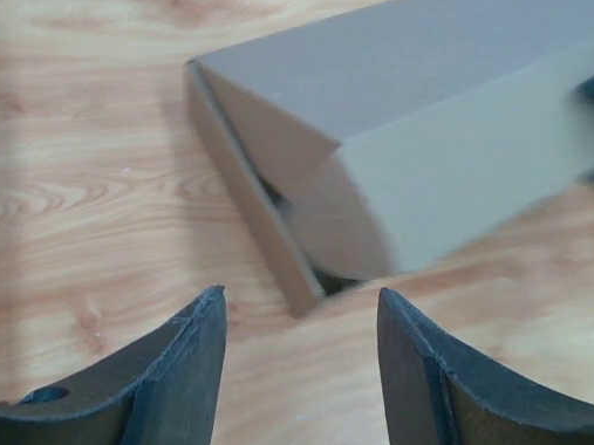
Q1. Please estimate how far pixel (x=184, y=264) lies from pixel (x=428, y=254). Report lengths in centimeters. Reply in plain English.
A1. Straight-line distance, pixel (x=184, y=264) to pixel (x=428, y=254): 19.5 cm.

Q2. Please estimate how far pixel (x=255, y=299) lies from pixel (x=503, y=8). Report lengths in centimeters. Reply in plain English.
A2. Straight-line distance, pixel (x=255, y=299) to pixel (x=503, y=8): 25.0 cm.

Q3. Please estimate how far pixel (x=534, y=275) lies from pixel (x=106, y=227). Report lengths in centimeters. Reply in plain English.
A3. Straight-line distance, pixel (x=534, y=275) to pixel (x=106, y=227): 33.2 cm.

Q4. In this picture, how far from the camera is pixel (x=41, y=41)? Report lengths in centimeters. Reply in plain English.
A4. Pixel (x=41, y=41) appears at a camera distance of 40.0 cm.

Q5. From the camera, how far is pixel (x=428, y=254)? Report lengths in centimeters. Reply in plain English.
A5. Measured from the camera, pixel (x=428, y=254) is 21.2 cm away.

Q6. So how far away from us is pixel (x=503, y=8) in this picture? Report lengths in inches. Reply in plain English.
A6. Pixel (x=503, y=8) appears at a camera distance of 12.7 in.

